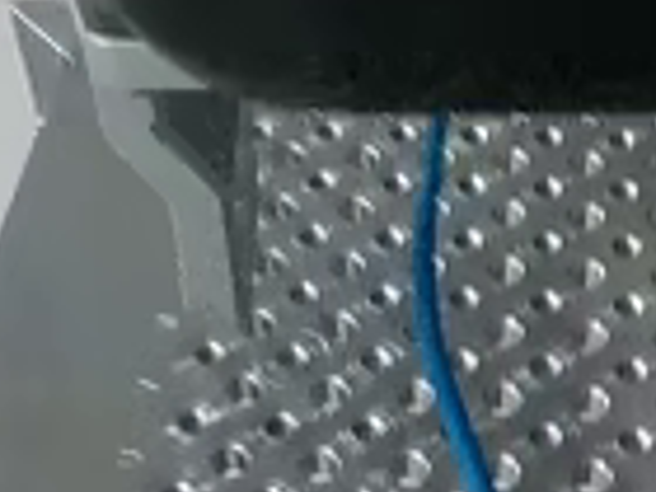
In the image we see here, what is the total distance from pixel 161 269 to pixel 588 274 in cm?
10.7

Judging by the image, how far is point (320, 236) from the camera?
0.368m

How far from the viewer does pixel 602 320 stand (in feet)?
1.112

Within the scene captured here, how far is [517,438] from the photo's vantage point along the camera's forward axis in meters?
0.317

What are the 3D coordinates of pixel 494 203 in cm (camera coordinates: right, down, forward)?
(4.3, -1.1, 36.8)

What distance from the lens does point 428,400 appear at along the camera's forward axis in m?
0.327

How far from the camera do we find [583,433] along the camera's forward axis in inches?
12.50

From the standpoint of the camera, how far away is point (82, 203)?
37.9 centimetres

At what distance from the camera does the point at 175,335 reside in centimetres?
34.5

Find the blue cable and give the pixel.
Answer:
[447,377]

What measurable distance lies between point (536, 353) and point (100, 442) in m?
0.102

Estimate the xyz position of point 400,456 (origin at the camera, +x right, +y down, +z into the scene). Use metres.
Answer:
(0.016, 0.047, 0.317)

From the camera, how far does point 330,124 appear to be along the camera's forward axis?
0.393 meters
